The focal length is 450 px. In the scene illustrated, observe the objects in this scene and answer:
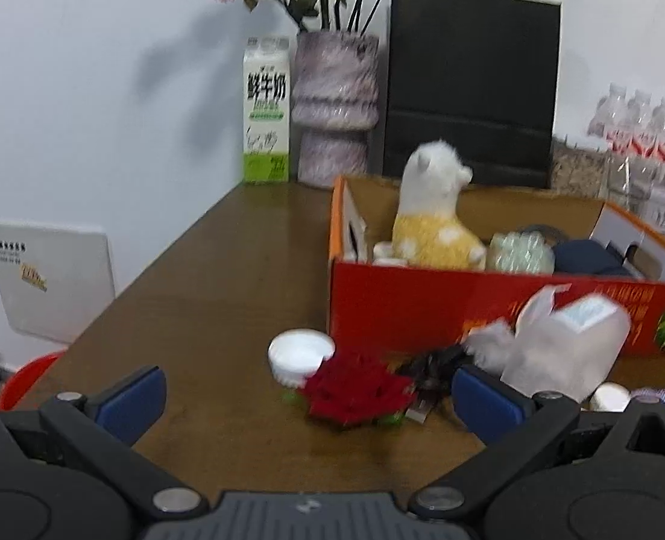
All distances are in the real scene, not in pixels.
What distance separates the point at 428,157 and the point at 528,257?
0.122m

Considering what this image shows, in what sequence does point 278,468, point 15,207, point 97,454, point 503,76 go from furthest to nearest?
point 15,207
point 503,76
point 278,468
point 97,454

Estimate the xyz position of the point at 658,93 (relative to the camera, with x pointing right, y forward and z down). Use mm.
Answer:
(624, 641, -327)

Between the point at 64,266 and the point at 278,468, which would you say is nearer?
the point at 278,468

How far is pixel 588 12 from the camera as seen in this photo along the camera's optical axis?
0.606m

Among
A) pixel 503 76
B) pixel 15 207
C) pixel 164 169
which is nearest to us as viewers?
pixel 503 76

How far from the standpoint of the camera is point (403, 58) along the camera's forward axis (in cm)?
59.9

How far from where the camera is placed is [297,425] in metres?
0.247

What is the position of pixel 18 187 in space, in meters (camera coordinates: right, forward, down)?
(-0.749, 0.878, -0.195)

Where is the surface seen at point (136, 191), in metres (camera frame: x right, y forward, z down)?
(-0.399, 0.851, -0.159)

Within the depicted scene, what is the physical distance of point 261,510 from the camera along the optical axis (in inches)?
2.28

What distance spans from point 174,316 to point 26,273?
2.979ft

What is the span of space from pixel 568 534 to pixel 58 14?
105.0 cm

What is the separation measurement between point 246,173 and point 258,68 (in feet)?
0.553

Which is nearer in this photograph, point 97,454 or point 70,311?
point 97,454

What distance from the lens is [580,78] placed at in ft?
2.169

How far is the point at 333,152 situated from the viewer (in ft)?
2.183

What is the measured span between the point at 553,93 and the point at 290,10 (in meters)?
0.403

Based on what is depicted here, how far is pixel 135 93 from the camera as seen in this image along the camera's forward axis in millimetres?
765

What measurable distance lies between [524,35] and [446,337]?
20.01 inches

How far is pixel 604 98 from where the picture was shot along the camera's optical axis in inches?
26.05

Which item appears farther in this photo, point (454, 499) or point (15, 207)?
point (15, 207)

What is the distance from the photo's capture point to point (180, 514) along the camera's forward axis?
0.057m
